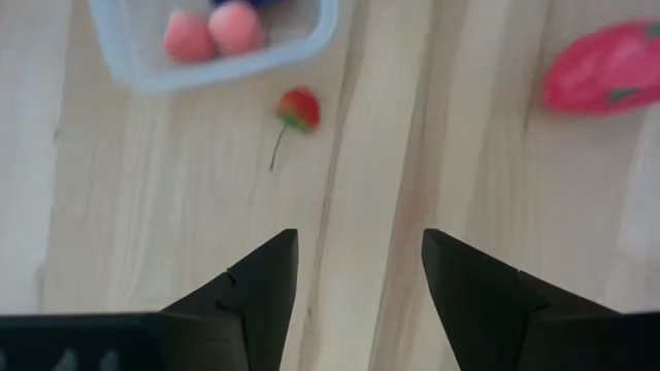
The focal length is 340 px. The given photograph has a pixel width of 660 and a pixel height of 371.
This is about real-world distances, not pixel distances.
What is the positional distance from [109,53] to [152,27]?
63 mm

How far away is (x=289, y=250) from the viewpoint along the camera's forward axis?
0.291 ft

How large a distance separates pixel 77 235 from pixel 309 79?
0.193 metres

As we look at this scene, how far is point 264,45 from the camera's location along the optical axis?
0.672ft

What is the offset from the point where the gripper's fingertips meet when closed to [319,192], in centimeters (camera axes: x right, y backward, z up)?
(-1.9, -10.9, 1.6)

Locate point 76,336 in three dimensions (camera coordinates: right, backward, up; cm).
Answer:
(-2.7, -3.5, -1.6)

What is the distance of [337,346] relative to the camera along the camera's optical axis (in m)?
0.224

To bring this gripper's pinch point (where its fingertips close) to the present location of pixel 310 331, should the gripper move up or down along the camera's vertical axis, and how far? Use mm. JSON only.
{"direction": "down", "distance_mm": 77}

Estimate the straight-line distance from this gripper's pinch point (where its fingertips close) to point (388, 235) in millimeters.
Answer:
112

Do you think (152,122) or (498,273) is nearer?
(498,273)

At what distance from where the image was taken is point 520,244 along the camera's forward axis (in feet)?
0.701

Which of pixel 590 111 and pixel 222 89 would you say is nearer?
pixel 590 111

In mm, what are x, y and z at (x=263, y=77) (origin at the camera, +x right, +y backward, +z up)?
(-45, -216, 72)

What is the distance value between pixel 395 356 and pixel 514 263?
9.9 centimetres

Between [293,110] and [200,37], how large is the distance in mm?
67

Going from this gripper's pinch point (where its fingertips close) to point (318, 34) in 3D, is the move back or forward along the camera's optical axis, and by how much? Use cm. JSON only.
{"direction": "forward", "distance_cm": 5.2}

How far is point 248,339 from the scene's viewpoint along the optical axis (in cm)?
6.2

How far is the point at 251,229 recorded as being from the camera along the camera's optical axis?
0.730ft

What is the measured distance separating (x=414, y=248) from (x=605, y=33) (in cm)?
15.7

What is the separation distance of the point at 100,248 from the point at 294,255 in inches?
7.95

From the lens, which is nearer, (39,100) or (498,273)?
(498,273)

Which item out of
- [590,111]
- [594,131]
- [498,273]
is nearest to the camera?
[498,273]

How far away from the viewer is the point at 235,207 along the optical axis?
0.729ft

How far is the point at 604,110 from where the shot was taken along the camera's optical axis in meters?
0.175

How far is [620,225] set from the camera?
0.688ft

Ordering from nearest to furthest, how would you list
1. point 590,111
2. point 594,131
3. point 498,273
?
point 498,273, point 590,111, point 594,131

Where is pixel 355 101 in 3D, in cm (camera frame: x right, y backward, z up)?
(1.4, -21.4, 5.5)
